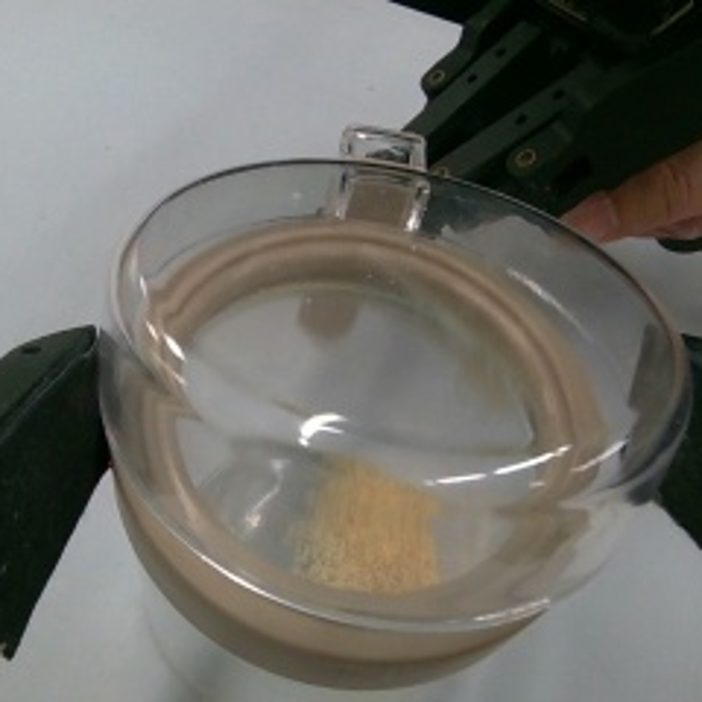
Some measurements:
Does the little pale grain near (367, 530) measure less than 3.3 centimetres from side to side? yes
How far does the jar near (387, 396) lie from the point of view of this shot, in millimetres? 91 millimetres
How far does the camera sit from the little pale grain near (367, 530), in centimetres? 7.8 centimetres
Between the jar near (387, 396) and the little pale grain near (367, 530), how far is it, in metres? 0.021 metres
